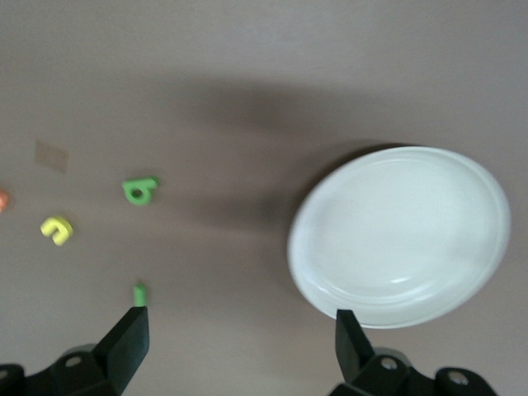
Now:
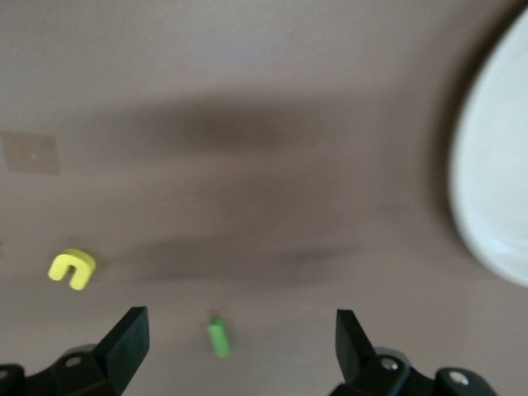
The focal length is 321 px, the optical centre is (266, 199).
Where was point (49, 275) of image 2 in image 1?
[41, 230]
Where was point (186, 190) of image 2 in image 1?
[141, 203]
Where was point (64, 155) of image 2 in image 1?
[71, 163]
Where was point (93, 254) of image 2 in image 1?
[72, 223]
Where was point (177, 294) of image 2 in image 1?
[120, 263]
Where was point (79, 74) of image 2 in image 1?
[93, 123]
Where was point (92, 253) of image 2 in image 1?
[72, 223]
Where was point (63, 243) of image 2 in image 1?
[54, 211]
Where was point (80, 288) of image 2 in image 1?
[59, 245]
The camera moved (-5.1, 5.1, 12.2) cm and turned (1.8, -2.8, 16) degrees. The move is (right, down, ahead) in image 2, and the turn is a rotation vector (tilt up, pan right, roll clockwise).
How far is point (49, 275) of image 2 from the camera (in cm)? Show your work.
Same point in image 1: (41, 230)
Lens distortion: small
Without the rotation = (41, 230) rotated by (-1.8, 2.8, -16) degrees = (80, 296)
Disparity in x = 80 − 49 = 31 px
Pixels from centre = 80 − 266 = -186 px
Depth = (focal length × move right − pixels from centre × move ahead) / disparity = (321 × (-5.1) − (-186) × 12.2) / 31 = (-1637.1 − (-2269.2)) / 31 = 632.1 / 31 = 20.4 cm
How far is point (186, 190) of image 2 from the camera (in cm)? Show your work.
Same point in image 1: (141, 203)
Lens distortion: small
Without the rotation = (141, 203) rotated by (-1.8, 2.8, -16) degrees = (165, 244)
Disparity in y = 244 − 190 = 54 px
Pixels from centre = 244 − 199 = 45 px
Depth = (focal length × move down − pixels from centre × move ahead) / disparity = (321 × 5.1 − 45 × 12.2) / 54 = (1637.1 − 549) / 54 = 1088.1 / 54 = 20.1 cm
